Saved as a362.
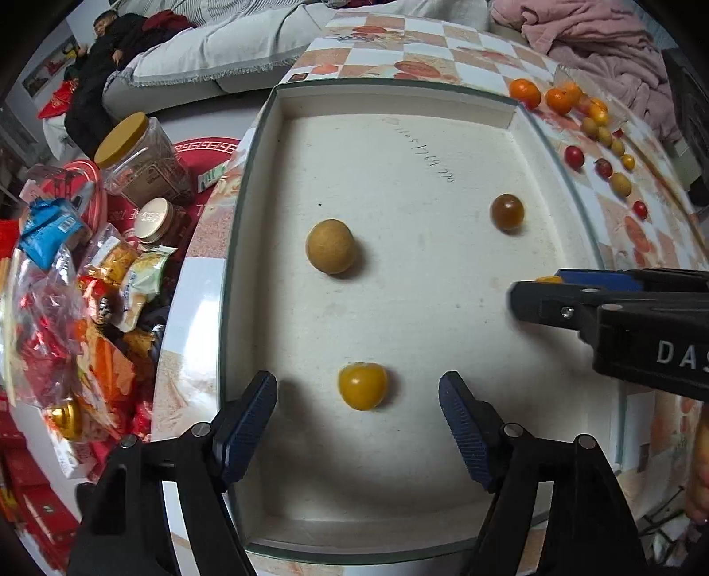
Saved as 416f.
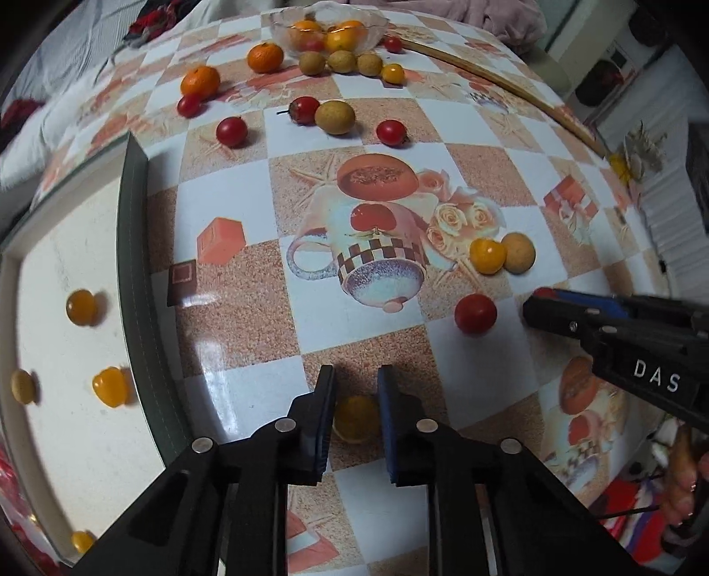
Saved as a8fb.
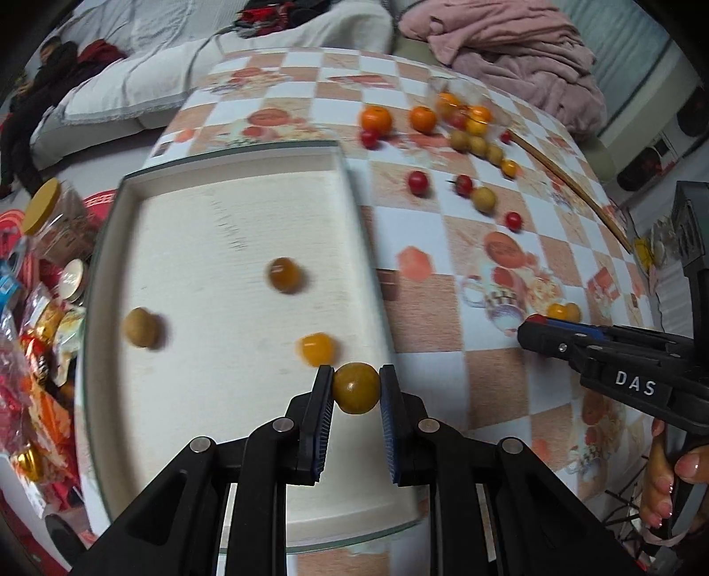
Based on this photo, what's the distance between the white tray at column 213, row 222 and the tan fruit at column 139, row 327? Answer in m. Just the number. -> 0.10
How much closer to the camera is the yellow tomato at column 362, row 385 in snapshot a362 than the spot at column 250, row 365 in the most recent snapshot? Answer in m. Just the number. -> 0.05
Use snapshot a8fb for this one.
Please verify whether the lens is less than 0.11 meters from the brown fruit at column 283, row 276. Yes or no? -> no
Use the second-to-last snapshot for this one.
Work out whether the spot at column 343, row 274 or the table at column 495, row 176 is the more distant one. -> table at column 495, row 176
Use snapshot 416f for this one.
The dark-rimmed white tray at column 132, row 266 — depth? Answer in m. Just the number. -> 0.11
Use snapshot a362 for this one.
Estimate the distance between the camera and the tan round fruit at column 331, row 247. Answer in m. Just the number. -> 0.12
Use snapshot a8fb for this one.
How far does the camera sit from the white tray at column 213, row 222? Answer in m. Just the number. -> 0.19
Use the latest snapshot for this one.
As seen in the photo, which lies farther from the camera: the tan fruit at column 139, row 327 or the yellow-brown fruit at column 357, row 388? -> tan fruit
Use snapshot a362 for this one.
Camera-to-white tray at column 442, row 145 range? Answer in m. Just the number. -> 0.17
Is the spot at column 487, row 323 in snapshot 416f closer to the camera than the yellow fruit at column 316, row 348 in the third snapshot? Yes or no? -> yes
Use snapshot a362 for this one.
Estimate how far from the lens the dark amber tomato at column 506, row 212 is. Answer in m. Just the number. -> 0.14
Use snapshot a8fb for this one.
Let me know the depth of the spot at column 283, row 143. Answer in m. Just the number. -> 0.20
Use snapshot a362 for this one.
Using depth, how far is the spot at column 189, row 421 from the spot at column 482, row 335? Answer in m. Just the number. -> 0.17
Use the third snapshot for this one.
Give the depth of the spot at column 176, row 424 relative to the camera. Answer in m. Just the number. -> 0.14
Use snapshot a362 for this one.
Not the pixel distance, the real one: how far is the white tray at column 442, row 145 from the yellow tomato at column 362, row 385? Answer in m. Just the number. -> 0.18
